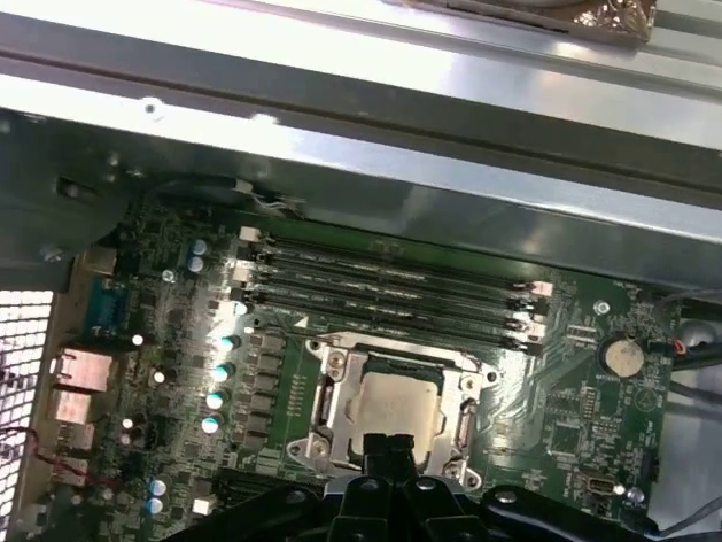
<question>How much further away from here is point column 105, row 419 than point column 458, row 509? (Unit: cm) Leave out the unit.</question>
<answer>12.4</answer>
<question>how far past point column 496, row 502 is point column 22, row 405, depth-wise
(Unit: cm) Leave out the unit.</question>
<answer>8.7</answer>
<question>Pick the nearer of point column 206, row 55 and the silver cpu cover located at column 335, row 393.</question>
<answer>point column 206, row 55</answer>
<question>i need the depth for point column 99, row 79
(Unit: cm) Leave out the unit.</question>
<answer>9.1</answer>
